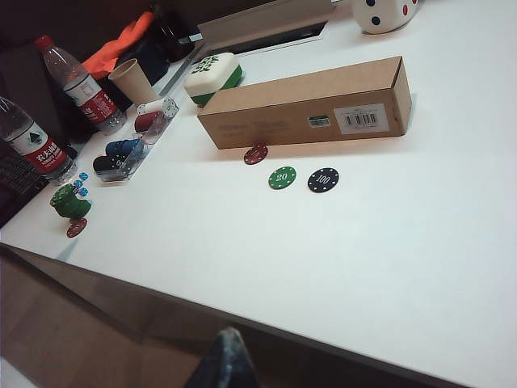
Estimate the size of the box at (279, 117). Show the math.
True span ≈ 29.2 cm
Edges: (207, 131), (409, 94)
Span in pixels = √((409 - 207)² + (131 - 94)²) = 205 px
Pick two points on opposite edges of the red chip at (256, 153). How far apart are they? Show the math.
True span ≈ 3.7 cm
Edges: (245, 161), (265, 148)
Span in pixels = √((265 - 245)² + (161 - 148)²) = 24 px
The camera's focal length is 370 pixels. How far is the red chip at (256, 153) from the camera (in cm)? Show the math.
Depth = focal length × true span / span in pixels = 370 × 3.7 / 24 = 57.0 cm
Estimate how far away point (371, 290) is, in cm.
32.2
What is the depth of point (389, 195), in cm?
38.3
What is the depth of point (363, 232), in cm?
36.7
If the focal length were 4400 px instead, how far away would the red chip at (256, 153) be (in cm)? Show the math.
Depth = focal length × true span / span in pixels = 4400 × 3.7 / 24 = 678.3 cm
